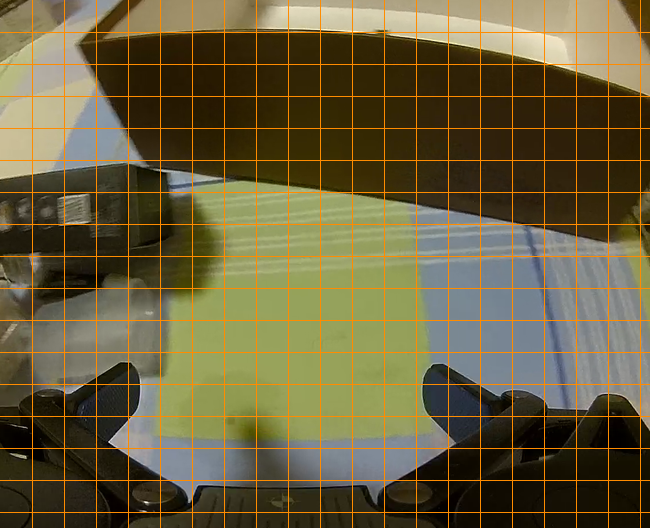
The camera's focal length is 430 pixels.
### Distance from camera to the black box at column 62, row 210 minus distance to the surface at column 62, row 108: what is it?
-17.6 cm

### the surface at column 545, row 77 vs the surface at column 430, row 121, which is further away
the surface at column 430, row 121

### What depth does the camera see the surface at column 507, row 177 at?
22.7 cm

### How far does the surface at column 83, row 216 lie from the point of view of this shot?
19.8 cm

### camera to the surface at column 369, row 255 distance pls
25.9 cm

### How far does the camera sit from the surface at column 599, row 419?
7.3 cm

